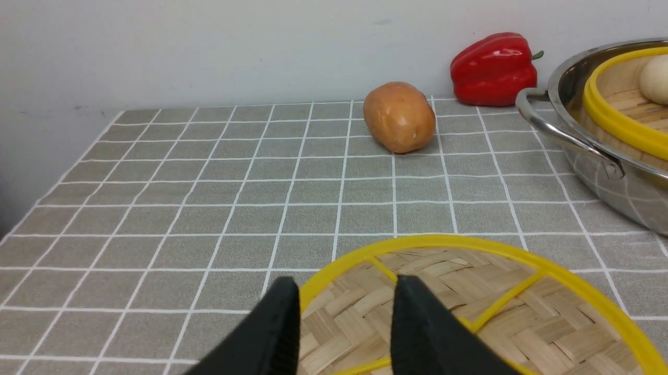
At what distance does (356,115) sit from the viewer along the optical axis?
537mm

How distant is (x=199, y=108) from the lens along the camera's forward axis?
0.585 meters

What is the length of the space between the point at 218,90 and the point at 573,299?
1.504 feet

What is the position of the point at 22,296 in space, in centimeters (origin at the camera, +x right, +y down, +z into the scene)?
(-23.0, 7.6, 34.5)

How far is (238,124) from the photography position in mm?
543

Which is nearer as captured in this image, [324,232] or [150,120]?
[324,232]

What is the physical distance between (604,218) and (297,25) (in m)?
0.364

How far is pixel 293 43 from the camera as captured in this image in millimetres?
542

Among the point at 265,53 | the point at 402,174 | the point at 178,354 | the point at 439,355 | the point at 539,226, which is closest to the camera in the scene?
the point at 439,355

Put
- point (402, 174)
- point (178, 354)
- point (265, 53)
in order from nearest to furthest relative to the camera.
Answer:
point (178, 354) < point (402, 174) < point (265, 53)

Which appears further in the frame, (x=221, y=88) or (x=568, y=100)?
(x=221, y=88)

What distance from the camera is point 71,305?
33.5cm

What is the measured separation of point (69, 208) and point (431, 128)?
341 mm

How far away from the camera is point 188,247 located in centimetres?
37.5

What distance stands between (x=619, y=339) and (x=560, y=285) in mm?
44

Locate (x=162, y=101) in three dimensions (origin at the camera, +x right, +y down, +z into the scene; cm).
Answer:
(-21.8, -11.6, 59.4)

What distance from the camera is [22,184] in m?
0.683

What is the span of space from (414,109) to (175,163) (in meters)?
0.245

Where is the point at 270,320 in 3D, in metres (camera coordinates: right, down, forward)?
(-0.013, 0.025, 0.091)

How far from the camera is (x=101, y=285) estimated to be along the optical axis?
0.349 metres

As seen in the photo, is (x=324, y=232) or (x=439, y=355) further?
(x=324, y=232)

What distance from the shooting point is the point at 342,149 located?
480 mm

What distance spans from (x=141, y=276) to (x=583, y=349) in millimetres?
295
